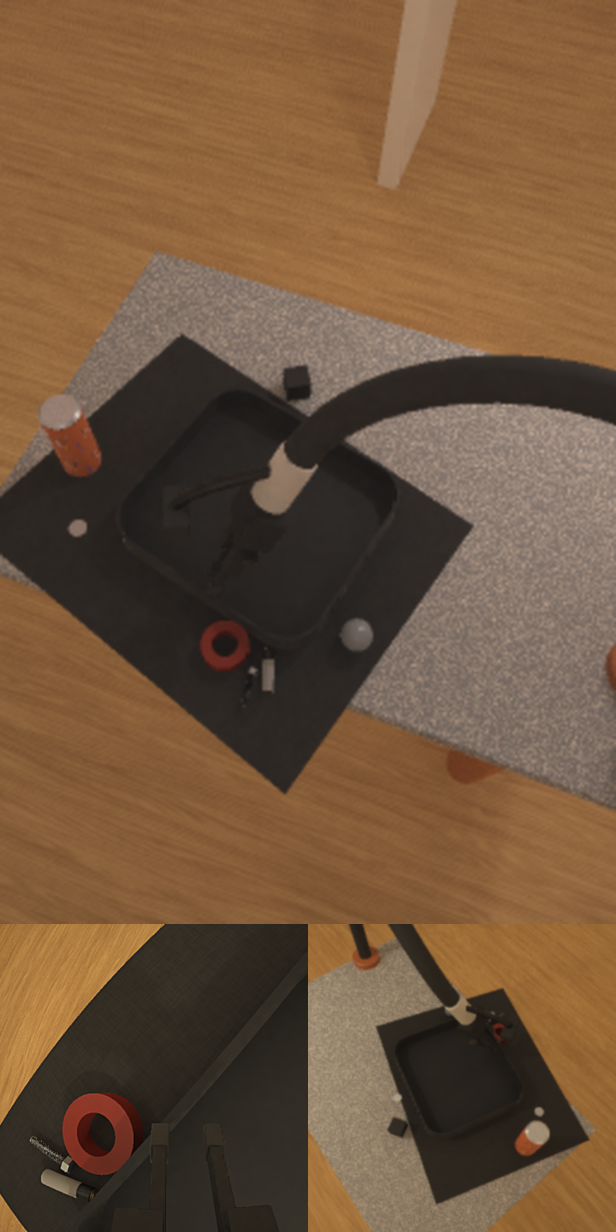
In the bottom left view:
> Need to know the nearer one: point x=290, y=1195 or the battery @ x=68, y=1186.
Point x=290, y=1195.
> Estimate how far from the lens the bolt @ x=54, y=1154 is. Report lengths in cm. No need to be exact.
About 21 centimetres.
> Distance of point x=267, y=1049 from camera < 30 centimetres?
Yes.
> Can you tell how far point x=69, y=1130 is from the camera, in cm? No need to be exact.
About 19 centimetres.
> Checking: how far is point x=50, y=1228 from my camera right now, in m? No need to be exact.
About 0.22 metres.
